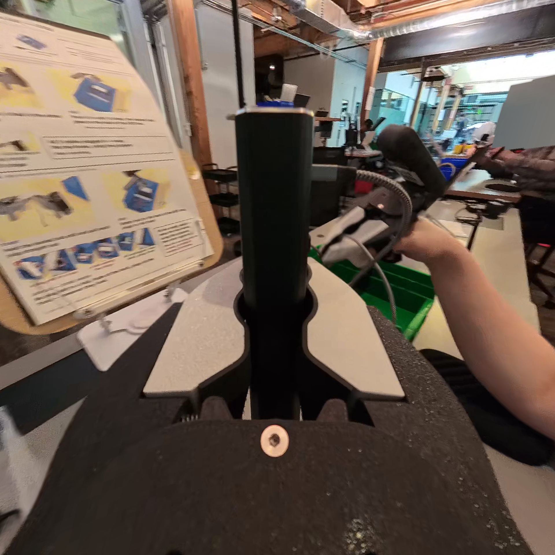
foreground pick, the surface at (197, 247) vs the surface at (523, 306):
surface at (197, 247)
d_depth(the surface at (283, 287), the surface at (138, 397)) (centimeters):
2.1
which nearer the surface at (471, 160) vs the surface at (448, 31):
surface at (471, 160)
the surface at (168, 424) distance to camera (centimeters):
5.5
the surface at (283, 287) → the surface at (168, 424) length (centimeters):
5.0
